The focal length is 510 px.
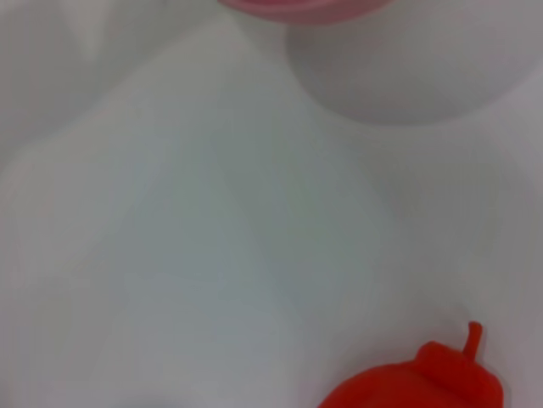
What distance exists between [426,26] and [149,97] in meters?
0.163

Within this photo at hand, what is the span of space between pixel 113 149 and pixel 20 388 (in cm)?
13.2

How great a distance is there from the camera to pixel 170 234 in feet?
0.883

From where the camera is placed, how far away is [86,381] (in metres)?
0.248

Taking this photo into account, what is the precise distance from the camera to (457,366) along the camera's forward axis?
0.687ft

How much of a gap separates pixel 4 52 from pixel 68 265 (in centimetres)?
16.5

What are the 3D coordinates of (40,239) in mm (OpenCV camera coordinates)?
(-129, 19, 282)

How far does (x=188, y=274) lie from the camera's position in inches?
10.18

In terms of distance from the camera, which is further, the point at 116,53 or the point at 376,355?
the point at 116,53

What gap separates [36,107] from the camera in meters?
0.318

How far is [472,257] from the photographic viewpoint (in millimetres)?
236

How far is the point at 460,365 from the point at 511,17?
187mm

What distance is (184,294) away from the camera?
25.5cm

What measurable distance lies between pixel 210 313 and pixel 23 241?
0.117 metres

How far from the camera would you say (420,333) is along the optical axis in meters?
0.228

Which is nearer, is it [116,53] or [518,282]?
[518,282]

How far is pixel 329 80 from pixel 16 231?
0.193m

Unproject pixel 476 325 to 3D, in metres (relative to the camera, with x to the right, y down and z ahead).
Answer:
(0.086, 0.052, 0.225)

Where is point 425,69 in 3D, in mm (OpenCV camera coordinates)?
(80, -73, 278)

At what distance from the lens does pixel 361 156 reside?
265mm
